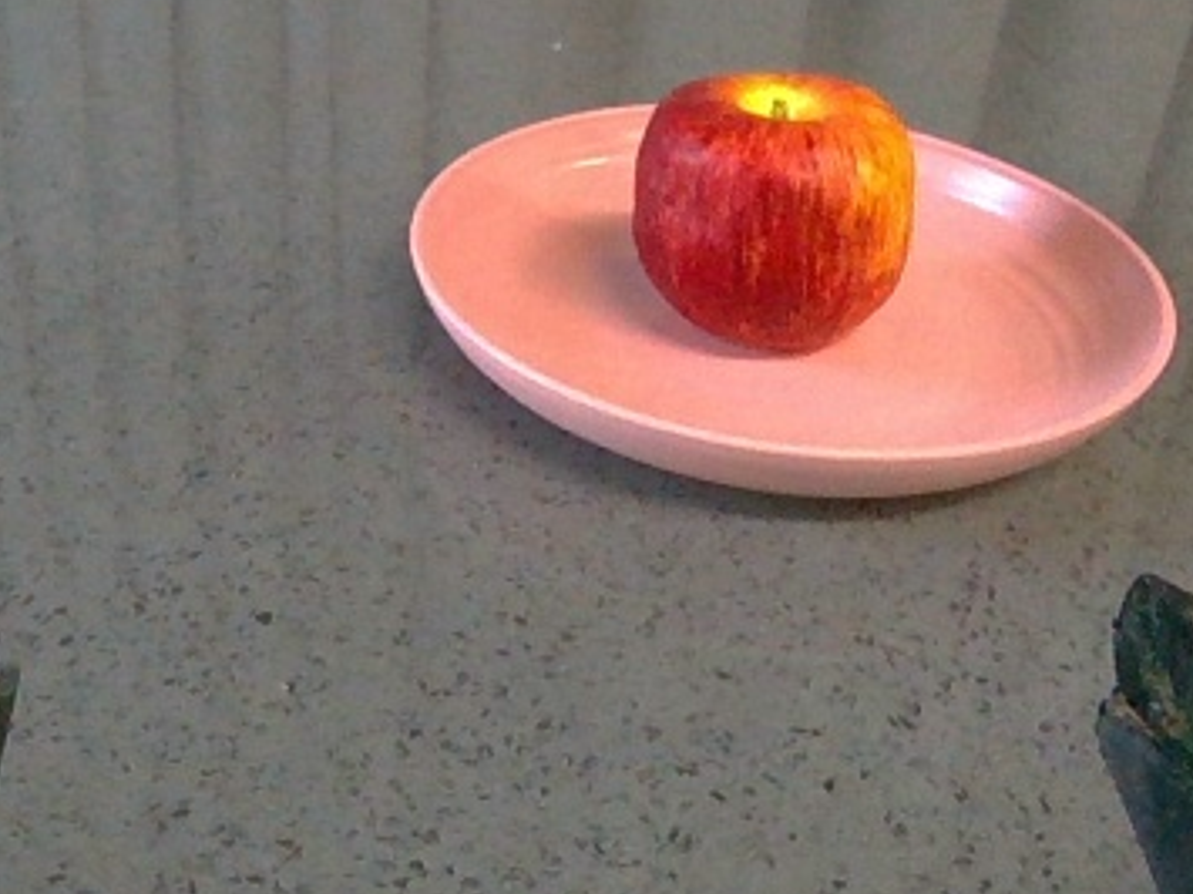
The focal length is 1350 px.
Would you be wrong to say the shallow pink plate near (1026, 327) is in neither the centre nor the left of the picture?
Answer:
no
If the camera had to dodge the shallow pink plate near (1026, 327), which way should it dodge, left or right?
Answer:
left
